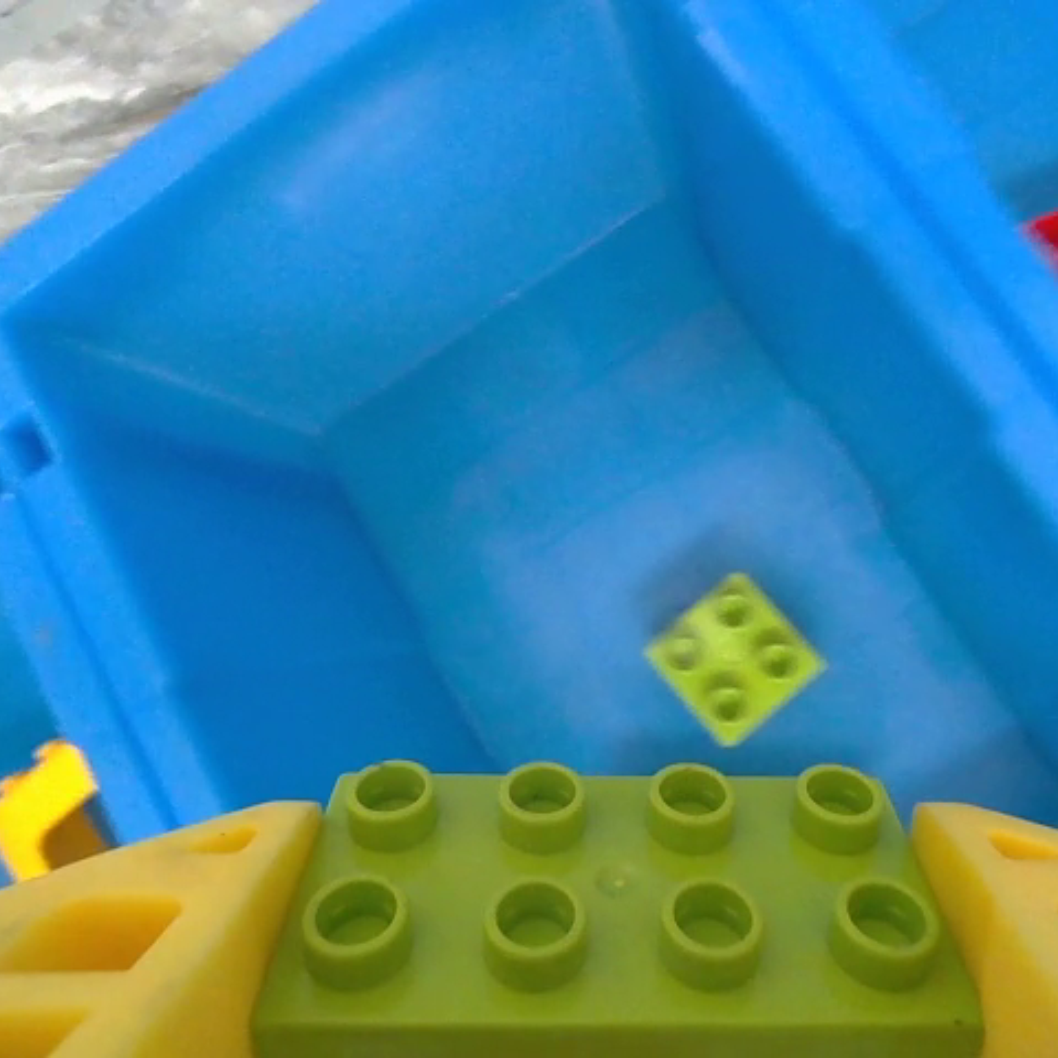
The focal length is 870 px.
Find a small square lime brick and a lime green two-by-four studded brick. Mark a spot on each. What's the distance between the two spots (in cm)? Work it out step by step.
Small square lime brick: pixel (732, 655), depth ~ 21.4 cm
Lime green two-by-four studded brick: pixel (618, 882), depth ~ 7.9 cm
Gap across the image ~ 3.0 cm
Depth gap = 21.4 - 7.9 = 13.5 cm
Distance = sqrt(gap across the image**2 + depth gap**2) = sqrt(3.0**2 + 13.5**2) = 13.8 cm
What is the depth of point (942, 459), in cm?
15.2
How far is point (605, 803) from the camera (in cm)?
8.7
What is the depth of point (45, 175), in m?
0.30
